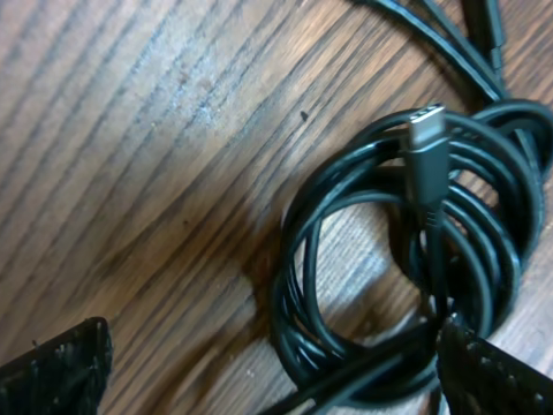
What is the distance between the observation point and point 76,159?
11.7cm

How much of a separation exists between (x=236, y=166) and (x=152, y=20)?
2.04 inches

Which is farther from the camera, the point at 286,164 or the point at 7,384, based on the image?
the point at 286,164

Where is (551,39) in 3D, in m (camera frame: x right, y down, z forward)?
(0.106, -0.065, 0.142)

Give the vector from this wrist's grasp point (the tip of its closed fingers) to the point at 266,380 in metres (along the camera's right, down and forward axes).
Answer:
(-0.004, 0.030, 0.042)

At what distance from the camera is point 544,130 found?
126mm

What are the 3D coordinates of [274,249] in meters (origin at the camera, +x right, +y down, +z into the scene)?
(-0.001, 0.015, 0.132)

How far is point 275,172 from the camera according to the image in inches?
5.06

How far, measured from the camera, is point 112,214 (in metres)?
0.12

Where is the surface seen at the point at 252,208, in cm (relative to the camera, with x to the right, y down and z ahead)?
(-0.8, 0.0, 12.9)

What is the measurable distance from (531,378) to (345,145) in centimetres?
8.7

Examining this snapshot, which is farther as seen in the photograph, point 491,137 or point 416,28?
point 416,28

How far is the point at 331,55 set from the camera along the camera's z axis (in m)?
0.13

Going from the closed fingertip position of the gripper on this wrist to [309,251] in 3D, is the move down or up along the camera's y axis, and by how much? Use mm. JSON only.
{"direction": "up", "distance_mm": 20}

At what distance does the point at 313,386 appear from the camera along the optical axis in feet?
0.39

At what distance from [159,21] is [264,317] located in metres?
0.10

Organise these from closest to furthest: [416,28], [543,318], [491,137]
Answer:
[491,137] < [416,28] < [543,318]

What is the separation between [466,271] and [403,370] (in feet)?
0.12

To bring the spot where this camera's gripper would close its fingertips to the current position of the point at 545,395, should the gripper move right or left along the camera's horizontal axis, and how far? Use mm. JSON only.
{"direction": "right", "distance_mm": 44}

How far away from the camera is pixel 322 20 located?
0.411 ft

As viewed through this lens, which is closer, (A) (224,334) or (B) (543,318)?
(A) (224,334)

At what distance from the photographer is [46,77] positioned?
113 millimetres

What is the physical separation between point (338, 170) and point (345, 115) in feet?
0.12

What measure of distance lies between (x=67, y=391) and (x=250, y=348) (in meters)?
0.07

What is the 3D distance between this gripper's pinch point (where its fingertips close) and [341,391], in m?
0.04

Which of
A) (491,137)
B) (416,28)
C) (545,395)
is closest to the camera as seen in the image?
(545,395)

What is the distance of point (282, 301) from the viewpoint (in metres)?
0.12
